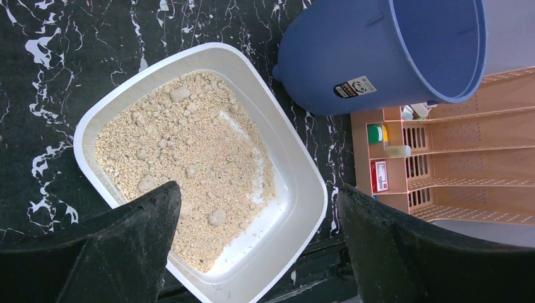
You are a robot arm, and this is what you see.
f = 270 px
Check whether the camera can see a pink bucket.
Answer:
no
